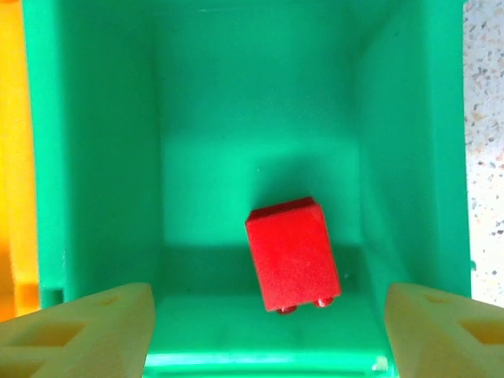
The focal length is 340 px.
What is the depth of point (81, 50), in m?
0.105
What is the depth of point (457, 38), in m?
0.089
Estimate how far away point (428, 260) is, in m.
0.096
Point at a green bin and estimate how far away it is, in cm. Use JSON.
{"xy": [207, 91], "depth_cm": 16.8}
